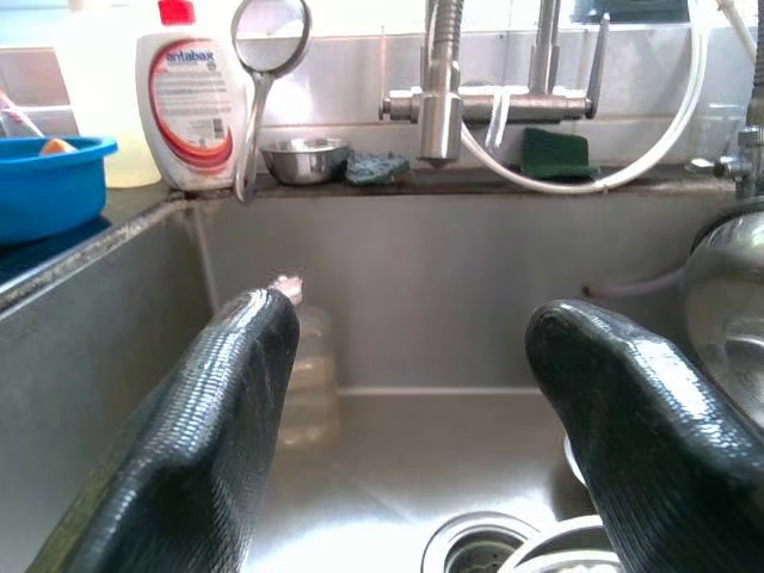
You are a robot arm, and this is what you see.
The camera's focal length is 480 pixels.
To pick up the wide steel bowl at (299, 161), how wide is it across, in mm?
Approx. 73 mm
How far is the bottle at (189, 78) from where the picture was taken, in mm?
Approx. 404 mm
